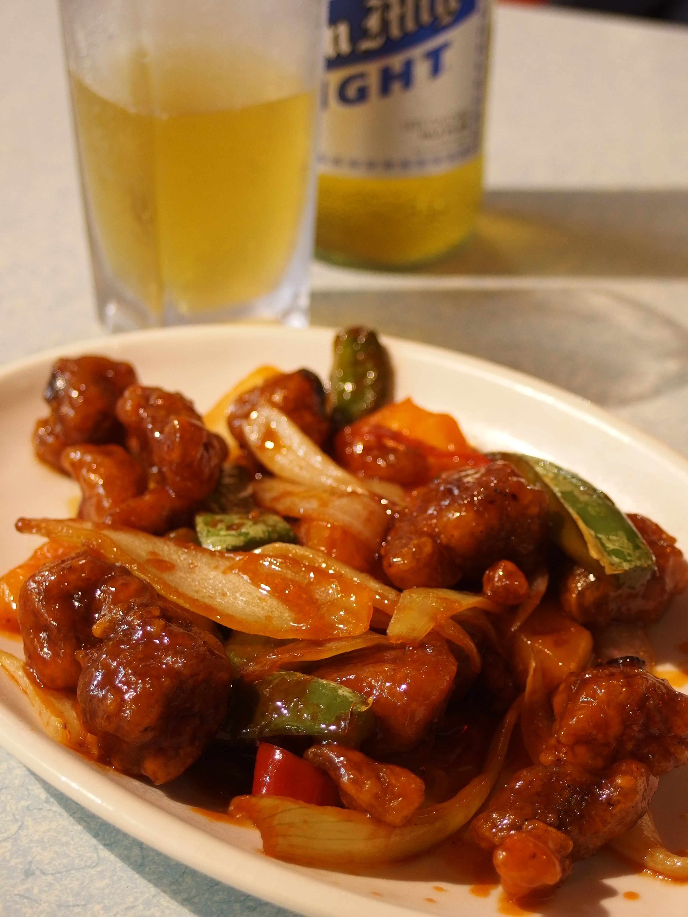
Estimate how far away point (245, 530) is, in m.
0.345
